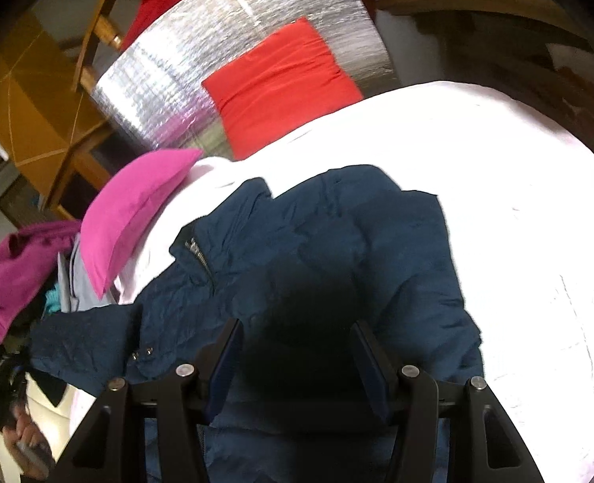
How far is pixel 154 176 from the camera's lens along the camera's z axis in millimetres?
439

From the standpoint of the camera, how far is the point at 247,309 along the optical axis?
219 mm

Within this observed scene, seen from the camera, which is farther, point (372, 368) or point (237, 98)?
point (237, 98)

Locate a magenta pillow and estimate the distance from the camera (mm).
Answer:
(132,217), 424 mm

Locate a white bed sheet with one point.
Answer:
(508, 201)

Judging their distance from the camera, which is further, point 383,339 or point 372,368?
point 383,339

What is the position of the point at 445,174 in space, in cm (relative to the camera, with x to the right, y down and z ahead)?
(16.5, -7.7, 22.7)

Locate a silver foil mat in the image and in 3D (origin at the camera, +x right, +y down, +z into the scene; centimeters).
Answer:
(195, 79), at (-34.9, -57.5, 66.0)

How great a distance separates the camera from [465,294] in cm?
15.1

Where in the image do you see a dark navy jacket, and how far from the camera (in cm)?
(329, 242), 21.3 cm

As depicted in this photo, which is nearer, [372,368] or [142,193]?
[372,368]

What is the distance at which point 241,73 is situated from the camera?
60.4 centimetres

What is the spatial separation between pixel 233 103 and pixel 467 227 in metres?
0.69

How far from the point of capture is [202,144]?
859mm

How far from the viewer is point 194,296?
0.981ft

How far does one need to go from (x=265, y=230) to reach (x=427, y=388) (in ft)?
0.79

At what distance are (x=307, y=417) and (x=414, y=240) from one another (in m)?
0.14

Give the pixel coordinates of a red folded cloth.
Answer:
(282,87)

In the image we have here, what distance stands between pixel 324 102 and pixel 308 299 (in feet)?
1.77

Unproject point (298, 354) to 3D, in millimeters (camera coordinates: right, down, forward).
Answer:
(2, 81, 161)

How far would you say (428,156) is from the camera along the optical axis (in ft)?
0.85

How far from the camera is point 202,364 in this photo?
76 mm

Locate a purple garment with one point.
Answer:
(8, 280)
